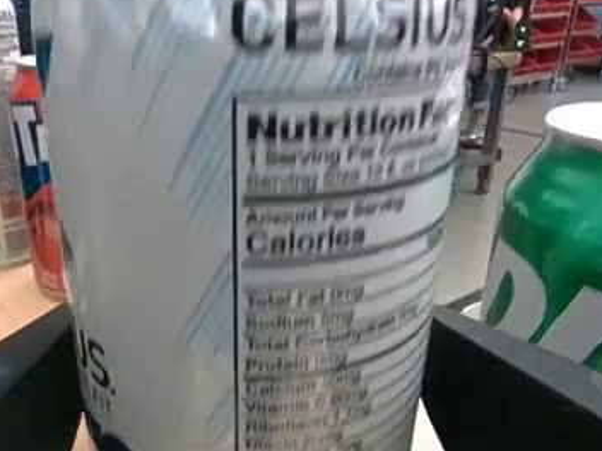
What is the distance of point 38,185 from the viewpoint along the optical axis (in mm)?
254

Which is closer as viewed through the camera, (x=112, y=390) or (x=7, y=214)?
(x=112, y=390)

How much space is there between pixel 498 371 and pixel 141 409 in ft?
0.17

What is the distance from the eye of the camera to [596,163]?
0.359 ft

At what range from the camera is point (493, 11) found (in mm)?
3343

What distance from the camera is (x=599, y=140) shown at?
109 mm

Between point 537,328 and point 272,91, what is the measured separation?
0.278ft

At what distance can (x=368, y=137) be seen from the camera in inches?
2.48

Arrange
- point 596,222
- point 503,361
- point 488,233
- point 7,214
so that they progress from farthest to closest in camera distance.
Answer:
1. point 488,233
2. point 7,214
3. point 596,222
4. point 503,361

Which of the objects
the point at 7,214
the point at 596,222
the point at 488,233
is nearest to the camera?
the point at 596,222

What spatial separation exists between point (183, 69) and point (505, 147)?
434.7 centimetres

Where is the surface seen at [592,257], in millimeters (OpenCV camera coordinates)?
(51, 6, 108)

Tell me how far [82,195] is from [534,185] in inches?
3.60

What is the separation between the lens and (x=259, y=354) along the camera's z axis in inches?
2.68

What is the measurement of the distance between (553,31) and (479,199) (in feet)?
8.87

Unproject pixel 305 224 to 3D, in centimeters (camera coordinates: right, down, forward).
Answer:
(0.0, 0.0, 6.4)

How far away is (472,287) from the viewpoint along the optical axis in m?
2.40

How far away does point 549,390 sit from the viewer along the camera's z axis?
0.07 m

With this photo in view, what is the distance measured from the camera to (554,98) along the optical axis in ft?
17.43

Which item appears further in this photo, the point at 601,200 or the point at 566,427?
the point at 601,200

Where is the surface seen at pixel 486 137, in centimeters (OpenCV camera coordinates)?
(107.2, -52.0, 350.3)

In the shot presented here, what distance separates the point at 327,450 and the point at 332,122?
0.04 m
